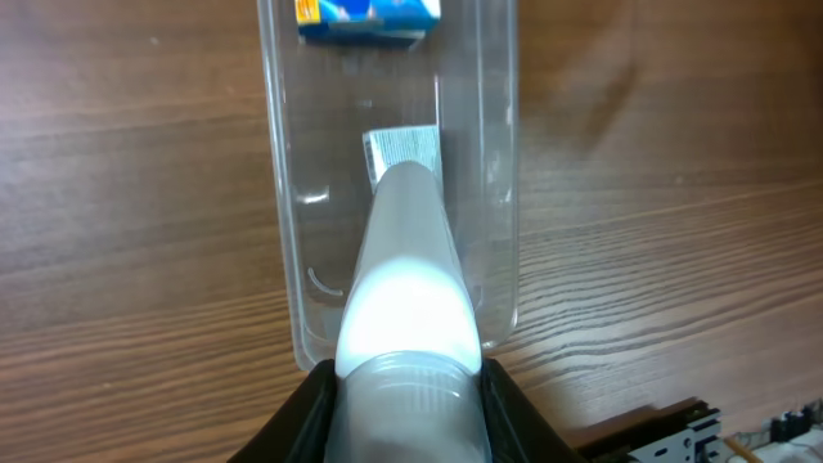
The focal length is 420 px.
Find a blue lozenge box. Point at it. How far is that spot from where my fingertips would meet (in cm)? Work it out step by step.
Where the fingertips would meet: pixel (409, 380), depth: about 9.5 cm
Blue lozenge box: pixel (336, 21), depth: about 22.6 cm
Forward = object depth - fingertip depth = 22.6 - 9.5 = 13.1 cm
Right of the fingertips: about -4.1 cm
Down from the fingertips: about -14.9 cm
Total distance = sqrt(forward^2 + right^2 + down^2) = sqrt(13.1^2 + (-4.1)^2 + (-14.9)^2) = 20.3 cm
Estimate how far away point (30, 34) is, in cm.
24.2
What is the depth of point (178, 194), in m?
0.28
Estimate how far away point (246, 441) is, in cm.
31.1
